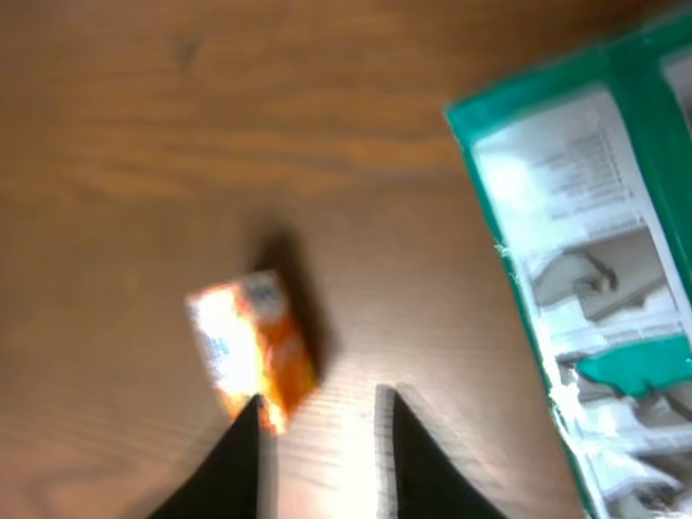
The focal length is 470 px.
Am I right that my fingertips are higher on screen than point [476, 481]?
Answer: Yes.
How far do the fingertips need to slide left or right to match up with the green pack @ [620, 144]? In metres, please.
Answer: 0.128 m right to line up with the green pack @ [620, 144].
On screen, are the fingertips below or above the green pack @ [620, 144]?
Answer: In the image, the fingertips are below the green pack @ [620, 144].
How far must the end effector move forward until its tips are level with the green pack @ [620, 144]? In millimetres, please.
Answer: 128 mm from the fingertips.
